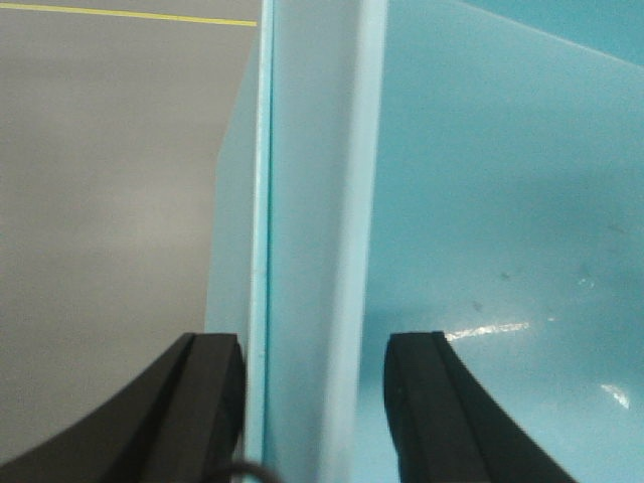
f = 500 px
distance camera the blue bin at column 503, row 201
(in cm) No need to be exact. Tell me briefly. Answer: About 22 centimeters from the camera.
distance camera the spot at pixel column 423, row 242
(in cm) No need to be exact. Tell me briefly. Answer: About 23 centimeters from the camera.
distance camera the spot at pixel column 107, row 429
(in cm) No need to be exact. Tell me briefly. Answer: About 7 centimeters from the camera.
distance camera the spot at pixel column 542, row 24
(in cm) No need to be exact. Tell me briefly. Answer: About 23 centimeters from the camera.
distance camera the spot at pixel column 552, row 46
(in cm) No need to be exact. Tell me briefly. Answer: About 23 centimeters from the camera.
